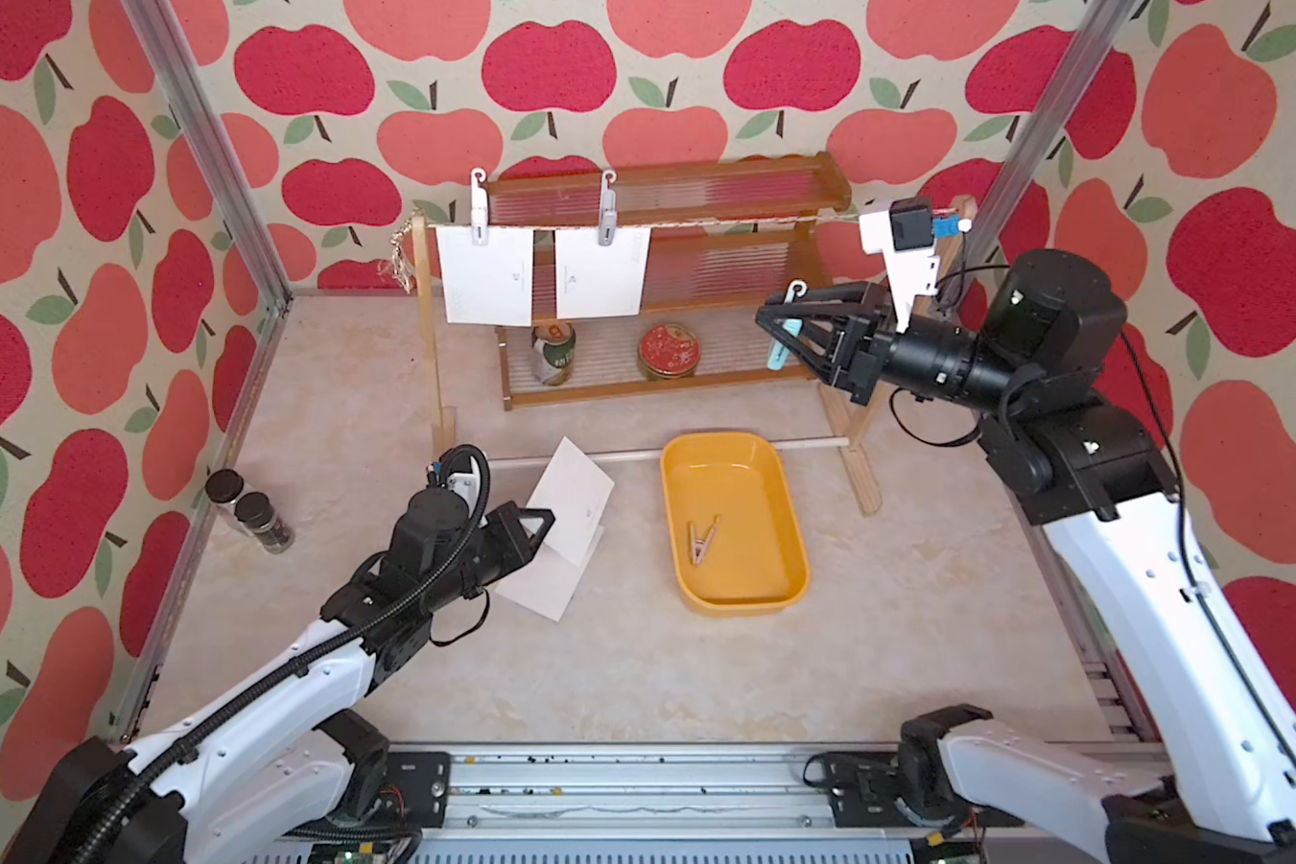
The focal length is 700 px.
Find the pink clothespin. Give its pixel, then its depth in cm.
(696, 549), 91.5 cm
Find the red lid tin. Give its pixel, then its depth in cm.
(667, 350), 110.2 cm
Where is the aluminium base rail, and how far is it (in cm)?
(522, 814), 74.2 cm
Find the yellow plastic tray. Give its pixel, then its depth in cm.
(736, 535), 93.3 cm
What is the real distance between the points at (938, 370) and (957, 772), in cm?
38.7
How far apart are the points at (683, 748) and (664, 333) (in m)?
0.58
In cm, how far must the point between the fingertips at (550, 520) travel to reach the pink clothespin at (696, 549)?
21.7
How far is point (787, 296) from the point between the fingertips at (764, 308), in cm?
2.1
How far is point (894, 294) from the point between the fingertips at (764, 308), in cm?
10.6
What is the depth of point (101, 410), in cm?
81.1
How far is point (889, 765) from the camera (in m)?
0.76
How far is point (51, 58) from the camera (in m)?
0.73
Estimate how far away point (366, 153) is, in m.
1.06
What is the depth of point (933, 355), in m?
0.51
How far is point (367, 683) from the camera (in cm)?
58.2
